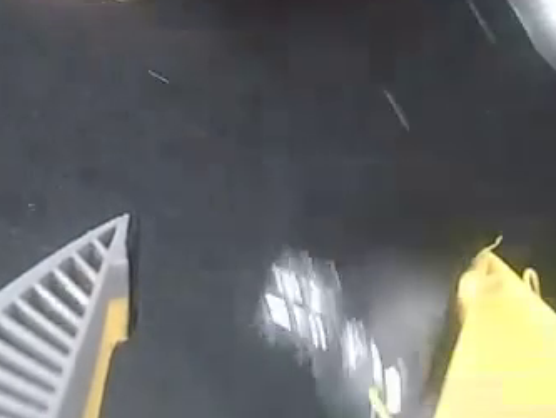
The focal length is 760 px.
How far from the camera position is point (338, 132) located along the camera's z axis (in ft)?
0.632

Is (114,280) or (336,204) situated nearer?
(114,280)

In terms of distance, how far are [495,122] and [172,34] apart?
0.083m

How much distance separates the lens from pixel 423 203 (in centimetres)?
19.5

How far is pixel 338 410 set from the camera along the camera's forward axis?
0.208 m

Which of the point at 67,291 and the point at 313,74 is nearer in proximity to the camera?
the point at 67,291

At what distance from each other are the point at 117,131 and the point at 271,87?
0.140ft

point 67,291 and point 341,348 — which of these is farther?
point 341,348

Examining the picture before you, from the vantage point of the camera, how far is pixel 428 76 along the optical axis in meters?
0.188

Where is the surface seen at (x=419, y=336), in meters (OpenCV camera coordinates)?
(0.036, 0.032, 0.202)

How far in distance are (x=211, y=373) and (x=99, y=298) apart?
10.3 cm

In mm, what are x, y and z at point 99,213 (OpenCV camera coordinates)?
(-48, 1, 203)

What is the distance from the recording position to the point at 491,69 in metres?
0.187

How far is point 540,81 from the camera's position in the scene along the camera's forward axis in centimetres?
18.6

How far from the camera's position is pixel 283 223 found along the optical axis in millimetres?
199

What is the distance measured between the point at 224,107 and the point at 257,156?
0.015 meters

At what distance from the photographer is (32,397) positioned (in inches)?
3.58

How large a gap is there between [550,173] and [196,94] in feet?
0.293

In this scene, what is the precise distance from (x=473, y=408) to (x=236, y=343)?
0.385 ft

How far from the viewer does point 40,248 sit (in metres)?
0.207

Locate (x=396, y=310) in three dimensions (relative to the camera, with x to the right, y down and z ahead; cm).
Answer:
(3.0, 2.5, 20.1)
